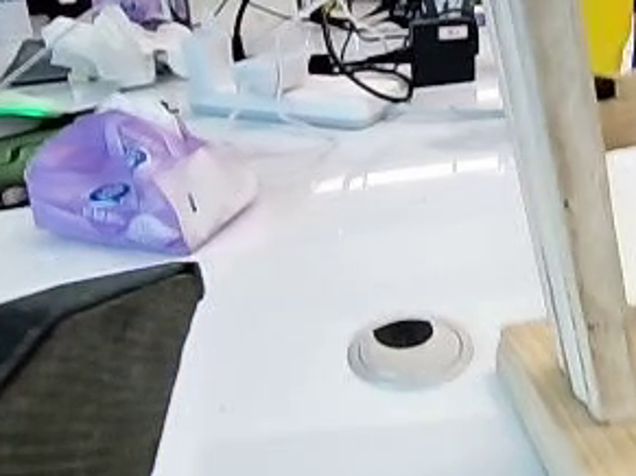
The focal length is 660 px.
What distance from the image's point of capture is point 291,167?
55.1 cm

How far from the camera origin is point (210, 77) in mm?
707

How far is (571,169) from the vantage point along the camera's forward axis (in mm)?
181

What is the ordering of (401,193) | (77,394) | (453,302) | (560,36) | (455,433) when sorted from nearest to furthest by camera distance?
(77,394), (560,36), (455,433), (453,302), (401,193)

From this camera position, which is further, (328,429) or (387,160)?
(387,160)

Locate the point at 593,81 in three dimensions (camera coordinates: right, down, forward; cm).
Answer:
(7.6, -4.3, 17.2)

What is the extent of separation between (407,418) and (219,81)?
0.514m

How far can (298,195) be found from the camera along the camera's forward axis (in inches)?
19.53

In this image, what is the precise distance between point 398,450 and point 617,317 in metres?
0.102

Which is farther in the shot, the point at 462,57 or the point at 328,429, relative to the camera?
the point at 462,57

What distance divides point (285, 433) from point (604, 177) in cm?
16.3

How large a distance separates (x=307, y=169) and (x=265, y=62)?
165 mm

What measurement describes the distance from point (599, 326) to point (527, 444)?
70mm

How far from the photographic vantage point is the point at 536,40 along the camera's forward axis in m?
0.169

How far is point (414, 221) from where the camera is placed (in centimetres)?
43.5

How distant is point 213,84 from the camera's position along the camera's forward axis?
0.709m

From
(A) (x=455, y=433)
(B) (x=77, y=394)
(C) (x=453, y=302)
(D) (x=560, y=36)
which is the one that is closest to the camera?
(B) (x=77, y=394)

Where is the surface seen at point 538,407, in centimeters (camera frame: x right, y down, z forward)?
(8.1, 6.3, 23.5)

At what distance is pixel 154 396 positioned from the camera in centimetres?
8.8

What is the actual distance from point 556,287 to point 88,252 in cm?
32.9

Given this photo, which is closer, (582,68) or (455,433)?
(582,68)

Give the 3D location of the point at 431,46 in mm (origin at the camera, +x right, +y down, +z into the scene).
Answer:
(127, -214, 725)

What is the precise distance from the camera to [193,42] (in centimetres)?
70.0
